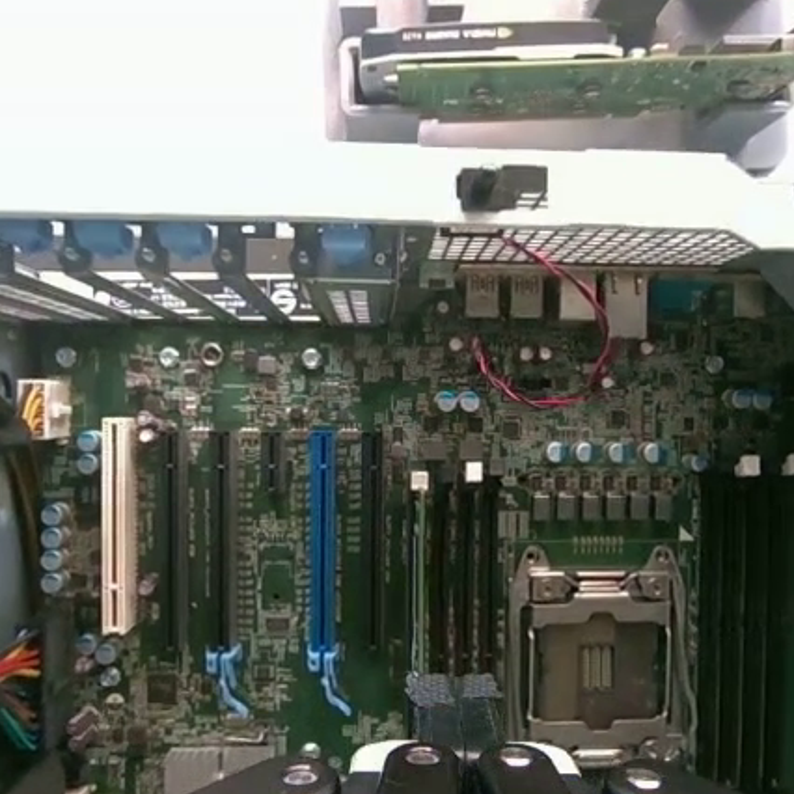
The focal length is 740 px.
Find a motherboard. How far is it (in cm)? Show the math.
Pixel: (312, 528)
Edges: (43, 581), (700, 524)
Span in pixels = sqrt((700 - 43)^2 + (581 - 524)^2) = 659 px
True span ≈ 27.6 cm
Distance from the camera = focal length * true span / span in pixels = 740 * 27.6 / 659 = 31.0 cm
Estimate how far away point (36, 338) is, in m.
0.301
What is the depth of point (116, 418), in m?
0.291
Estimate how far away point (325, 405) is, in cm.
30.9
